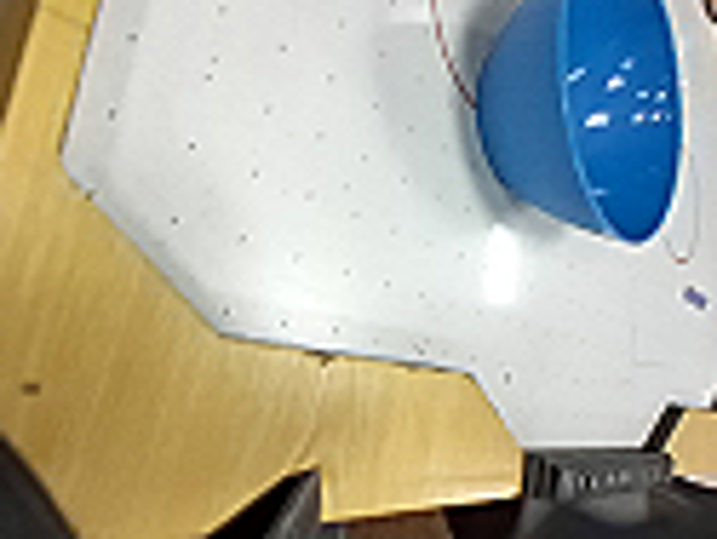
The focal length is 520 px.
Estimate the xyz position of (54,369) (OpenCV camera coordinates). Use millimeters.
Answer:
(-78, 26, 138)

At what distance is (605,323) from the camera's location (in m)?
0.387

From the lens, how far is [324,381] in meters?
0.189

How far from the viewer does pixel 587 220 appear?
0.256 m

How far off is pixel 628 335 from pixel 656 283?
87 mm

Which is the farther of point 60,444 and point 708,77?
point 708,77

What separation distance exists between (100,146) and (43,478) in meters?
0.094

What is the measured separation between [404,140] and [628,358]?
0.946 feet

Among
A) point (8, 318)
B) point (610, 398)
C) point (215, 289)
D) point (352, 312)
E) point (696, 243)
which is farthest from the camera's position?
point (696, 243)

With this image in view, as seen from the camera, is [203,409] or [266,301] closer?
[203,409]

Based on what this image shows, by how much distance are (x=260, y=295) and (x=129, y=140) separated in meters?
0.068

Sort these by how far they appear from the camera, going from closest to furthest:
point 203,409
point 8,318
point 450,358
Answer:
point 8,318 → point 203,409 → point 450,358

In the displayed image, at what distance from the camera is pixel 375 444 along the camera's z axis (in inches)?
8.07

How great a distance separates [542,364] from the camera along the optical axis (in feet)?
1.071

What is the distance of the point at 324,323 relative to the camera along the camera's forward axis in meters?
0.217

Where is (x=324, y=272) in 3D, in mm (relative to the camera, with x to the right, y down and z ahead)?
(-14, 1, 217)

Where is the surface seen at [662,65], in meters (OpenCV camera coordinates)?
(0.189, -0.127, 0.312)

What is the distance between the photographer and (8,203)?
0.135 m

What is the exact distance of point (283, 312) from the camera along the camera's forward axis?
0.669 feet

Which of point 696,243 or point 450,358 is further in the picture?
point 696,243

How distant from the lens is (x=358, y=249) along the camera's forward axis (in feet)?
0.752

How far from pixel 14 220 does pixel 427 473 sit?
0.178 metres

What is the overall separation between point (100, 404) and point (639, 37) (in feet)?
1.122
